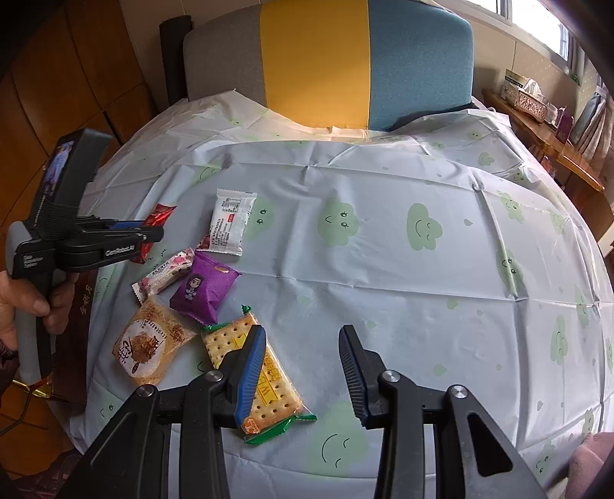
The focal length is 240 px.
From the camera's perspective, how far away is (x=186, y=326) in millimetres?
189

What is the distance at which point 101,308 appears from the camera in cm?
22.0

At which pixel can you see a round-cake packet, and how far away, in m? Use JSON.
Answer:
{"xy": [151, 341], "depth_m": 0.171}

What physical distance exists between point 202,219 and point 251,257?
0.09 m

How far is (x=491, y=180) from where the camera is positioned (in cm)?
26.8

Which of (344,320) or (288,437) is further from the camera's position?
(344,320)

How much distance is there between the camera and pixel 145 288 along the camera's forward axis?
21.0cm

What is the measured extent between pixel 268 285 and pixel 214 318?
0.06 m

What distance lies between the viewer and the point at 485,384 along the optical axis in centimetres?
14.4

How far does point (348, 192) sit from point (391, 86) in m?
0.64

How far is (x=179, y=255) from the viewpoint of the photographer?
23.3 cm

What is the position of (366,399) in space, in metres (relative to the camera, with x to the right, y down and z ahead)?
(0.021, 0.043, 0.067)

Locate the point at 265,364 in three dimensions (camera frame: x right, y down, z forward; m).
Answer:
(-0.027, 0.071, 0.162)

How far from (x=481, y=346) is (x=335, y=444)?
15.5cm

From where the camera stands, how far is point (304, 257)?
0.23 meters

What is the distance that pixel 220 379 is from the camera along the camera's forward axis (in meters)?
0.07

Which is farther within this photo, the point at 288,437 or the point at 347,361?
the point at 288,437

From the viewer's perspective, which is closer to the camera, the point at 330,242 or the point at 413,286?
the point at 413,286
